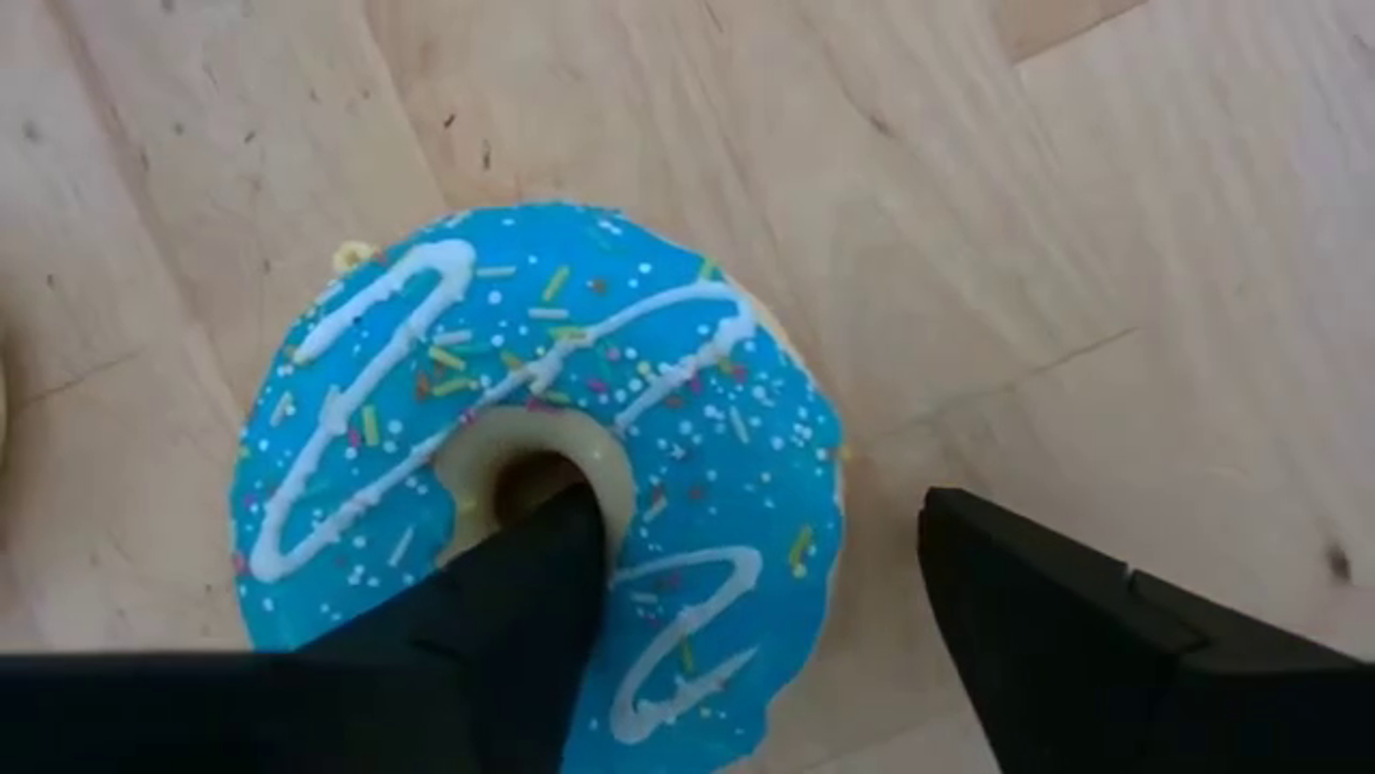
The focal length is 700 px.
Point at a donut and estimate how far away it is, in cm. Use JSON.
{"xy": [527, 334], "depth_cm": 8.1}
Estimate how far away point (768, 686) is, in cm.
8.9
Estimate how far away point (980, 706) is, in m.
0.087
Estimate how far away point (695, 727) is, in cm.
8.9
